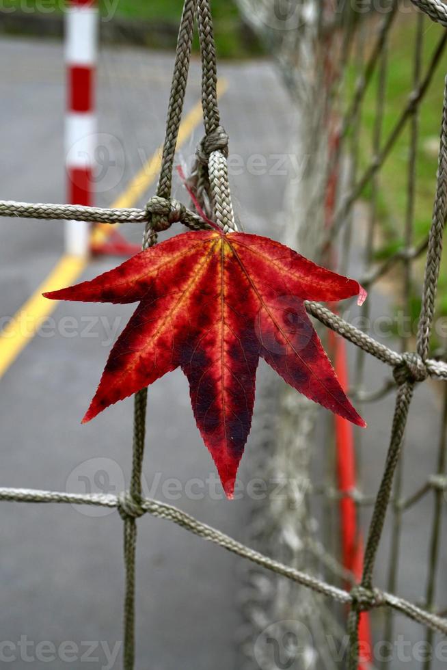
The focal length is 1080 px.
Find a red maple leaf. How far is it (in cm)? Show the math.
Location: (219, 328)
Edge pixels: (46, 295), (322, 350)
Span in the image = sqrt((322 - 46)^2 + (350 - 295)^2) = 281 px
True span: about 10.5 cm
Depth = focal length * true span / span in the image = 1080 * 10.5 / 281 = 40.4 cm
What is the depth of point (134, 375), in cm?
40.2
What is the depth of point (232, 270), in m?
0.405
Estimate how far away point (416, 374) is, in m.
0.450
